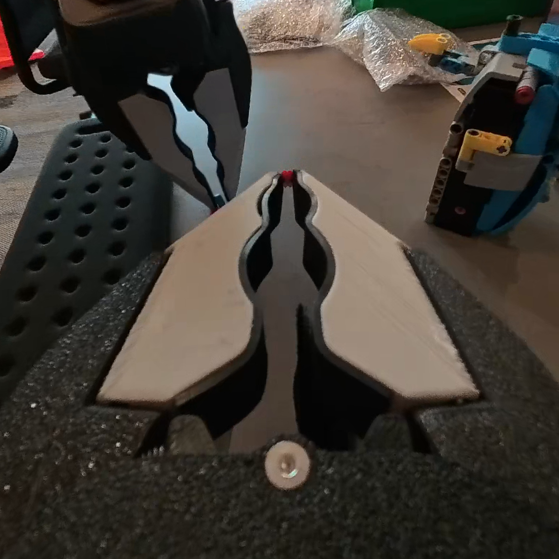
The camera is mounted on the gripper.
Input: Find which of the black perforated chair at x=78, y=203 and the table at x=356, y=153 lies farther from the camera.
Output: The table.
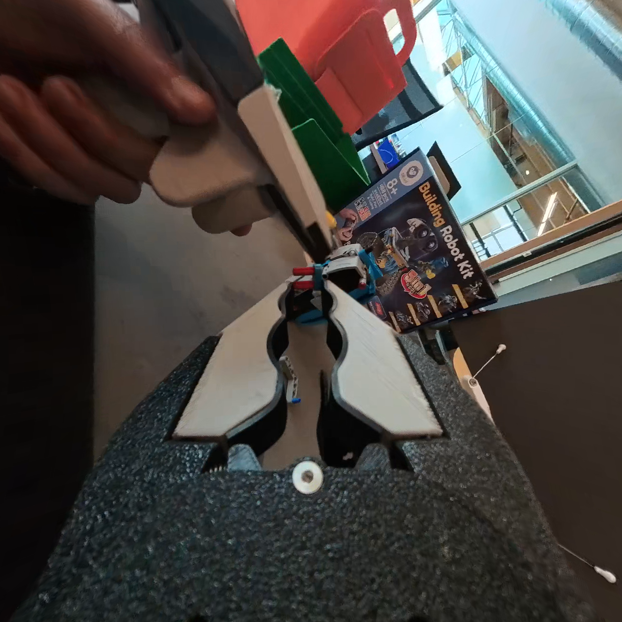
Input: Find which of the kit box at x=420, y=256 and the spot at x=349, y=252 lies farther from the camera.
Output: The kit box at x=420, y=256.
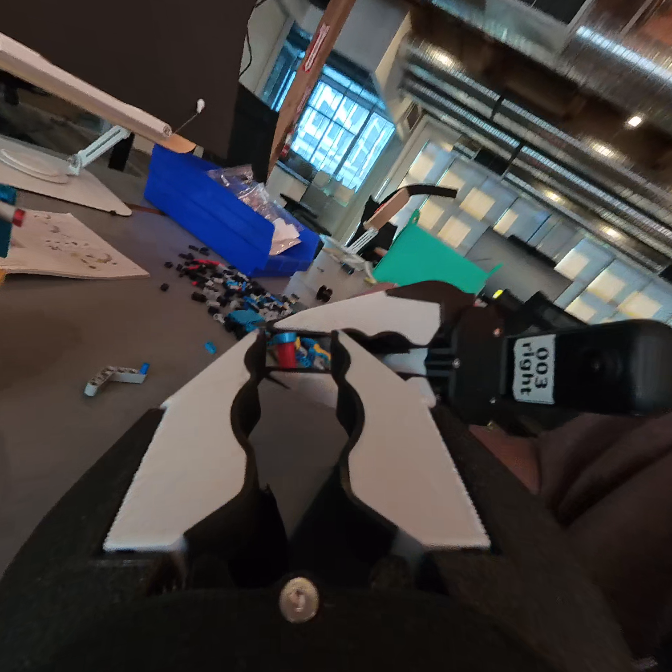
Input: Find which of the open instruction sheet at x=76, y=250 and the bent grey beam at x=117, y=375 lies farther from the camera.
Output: The open instruction sheet.
